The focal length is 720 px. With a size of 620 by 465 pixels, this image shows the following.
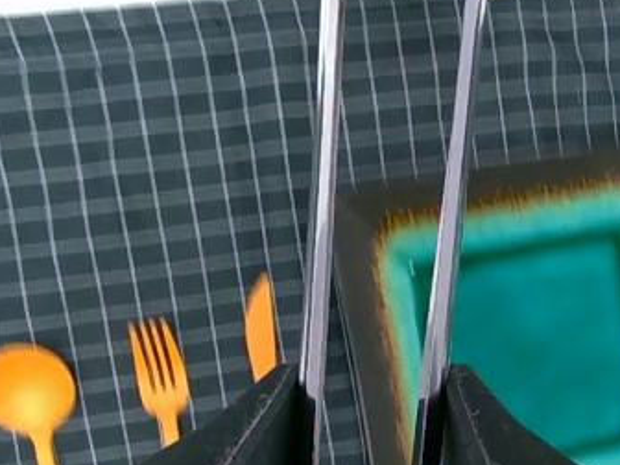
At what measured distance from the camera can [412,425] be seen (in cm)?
35.8

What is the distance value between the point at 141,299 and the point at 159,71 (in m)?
0.11

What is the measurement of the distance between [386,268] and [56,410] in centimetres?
17.0

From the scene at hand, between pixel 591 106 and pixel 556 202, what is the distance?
0.191ft

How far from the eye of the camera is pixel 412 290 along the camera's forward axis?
360 mm

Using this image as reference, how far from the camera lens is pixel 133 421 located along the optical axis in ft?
1.17

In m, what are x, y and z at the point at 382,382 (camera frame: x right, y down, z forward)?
(0.036, 0.075, 0.353)

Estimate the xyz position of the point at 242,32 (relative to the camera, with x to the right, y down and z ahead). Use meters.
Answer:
(-0.031, -0.095, 0.359)

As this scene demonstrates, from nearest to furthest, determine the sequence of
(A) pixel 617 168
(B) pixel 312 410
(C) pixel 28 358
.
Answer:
(B) pixel 312 410
(C) pixel 28 358
(A) pixel 617 168

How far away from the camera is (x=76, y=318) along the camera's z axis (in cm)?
35.5

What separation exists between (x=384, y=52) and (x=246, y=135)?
0.264ft

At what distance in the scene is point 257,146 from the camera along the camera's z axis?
1.178 ft

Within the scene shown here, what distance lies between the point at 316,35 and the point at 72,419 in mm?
219

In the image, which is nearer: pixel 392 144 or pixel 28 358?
pixel 28 358

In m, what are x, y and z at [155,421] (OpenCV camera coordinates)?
(-0.075, 0.093, 0.359)

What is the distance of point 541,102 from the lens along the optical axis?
14.74 inches

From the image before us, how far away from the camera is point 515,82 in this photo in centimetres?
37.2

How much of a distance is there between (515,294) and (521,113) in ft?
0.31

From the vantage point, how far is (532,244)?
0.37 metres

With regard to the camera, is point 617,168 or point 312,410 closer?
point 312,410

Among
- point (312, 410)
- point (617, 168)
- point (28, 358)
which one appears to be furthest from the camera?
point (617, 168)

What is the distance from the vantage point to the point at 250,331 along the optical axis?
1.184 ft
